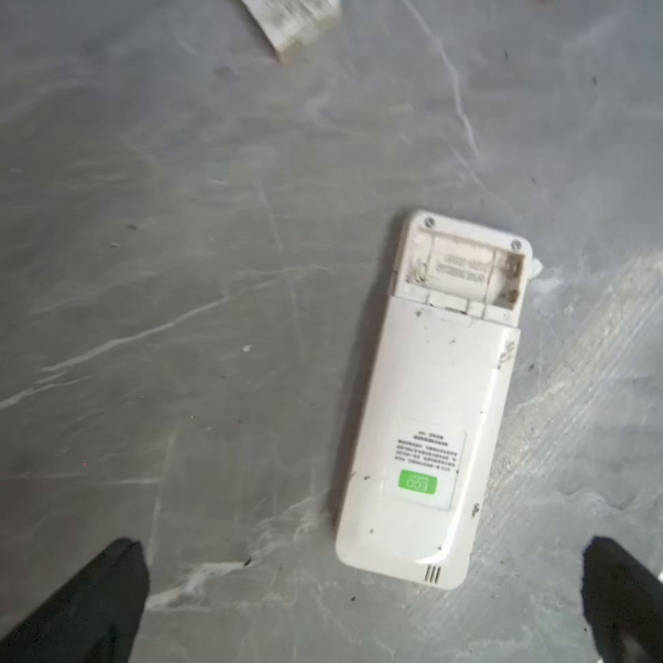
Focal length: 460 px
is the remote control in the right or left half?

right

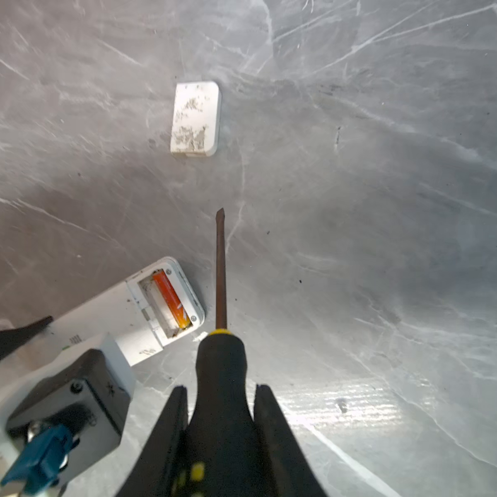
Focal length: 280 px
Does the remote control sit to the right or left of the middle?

left

